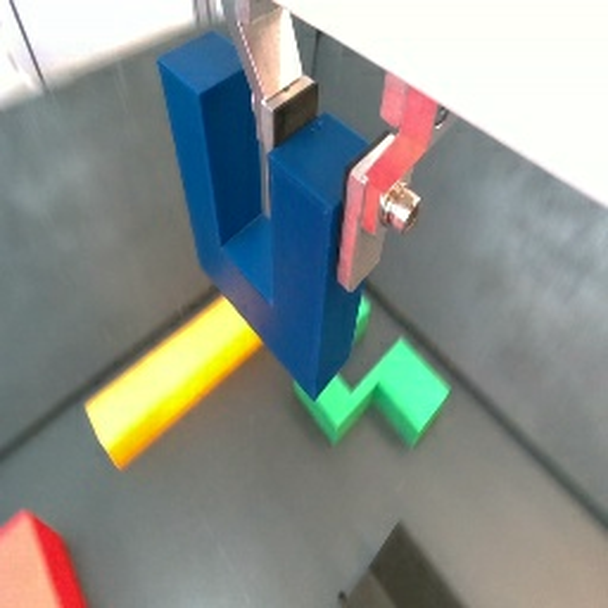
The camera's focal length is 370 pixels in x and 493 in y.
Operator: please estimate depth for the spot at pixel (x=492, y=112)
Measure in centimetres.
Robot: 7.0
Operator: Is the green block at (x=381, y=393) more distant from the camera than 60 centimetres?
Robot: No
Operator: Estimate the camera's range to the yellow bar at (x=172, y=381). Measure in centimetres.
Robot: 34.0
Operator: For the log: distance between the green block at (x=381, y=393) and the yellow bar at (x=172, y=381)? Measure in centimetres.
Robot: 19.6
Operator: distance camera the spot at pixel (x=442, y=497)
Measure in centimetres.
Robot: 33.0
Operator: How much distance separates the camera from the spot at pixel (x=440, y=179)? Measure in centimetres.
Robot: 36.5
